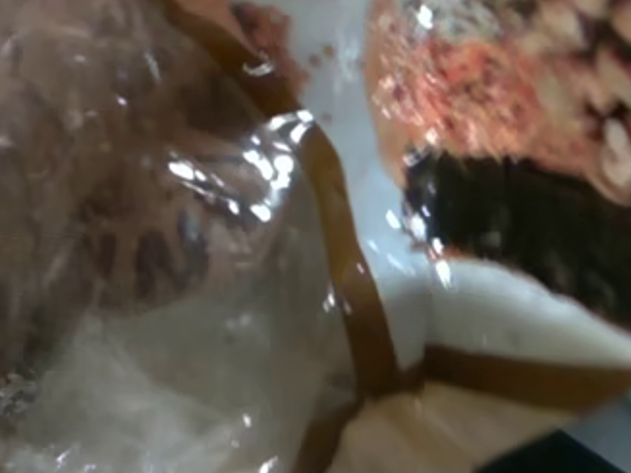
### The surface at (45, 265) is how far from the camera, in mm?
~88 millimetres

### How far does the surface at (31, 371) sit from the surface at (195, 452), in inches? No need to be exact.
~1 inch

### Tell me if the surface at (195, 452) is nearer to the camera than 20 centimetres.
Yep

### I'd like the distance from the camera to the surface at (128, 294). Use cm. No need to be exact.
~9 centimetres

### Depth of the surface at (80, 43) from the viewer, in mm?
~85 millimetres

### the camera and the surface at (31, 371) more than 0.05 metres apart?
Yep

